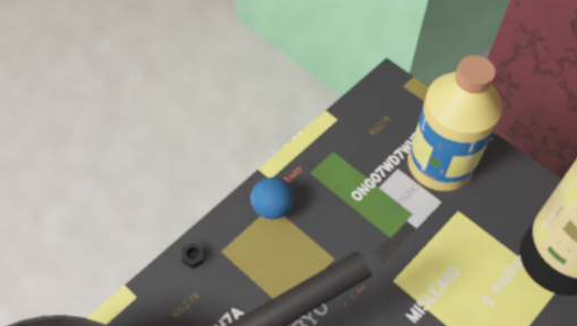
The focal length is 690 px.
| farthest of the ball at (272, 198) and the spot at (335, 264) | The ball at (272, 198) |
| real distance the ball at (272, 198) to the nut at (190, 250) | 0.089 metres |
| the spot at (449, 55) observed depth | 1.694 metres |
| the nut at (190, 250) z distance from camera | 0.623 metres |
